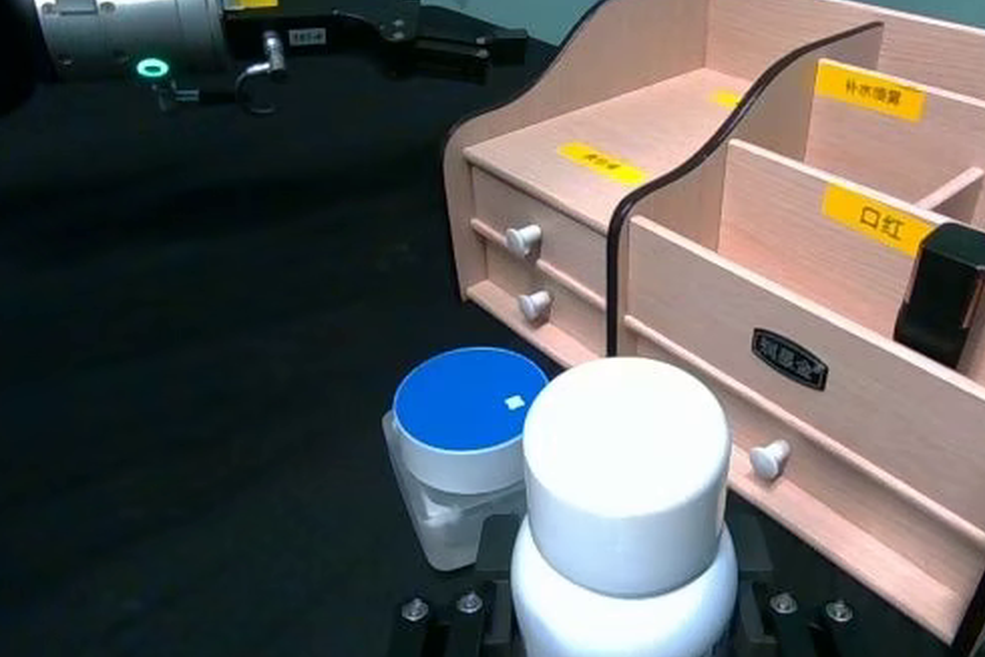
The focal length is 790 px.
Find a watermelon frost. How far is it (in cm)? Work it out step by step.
Position in the image: (465, 410)
Edges: (432, 564), (475, 348)
Size in the image = sqrt((475 - 432)^2 + (564 - 348)^2) = 220 px
Actual size: about 7.8 cm
Depth = focal length * actual size / size in the image = 790 * 7.8 / 220 = 28.0 cm
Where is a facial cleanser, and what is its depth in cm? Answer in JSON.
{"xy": [626, 477], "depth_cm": 12.3}
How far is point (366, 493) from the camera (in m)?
0.310
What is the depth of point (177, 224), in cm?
48.8
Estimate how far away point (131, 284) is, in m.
0.434
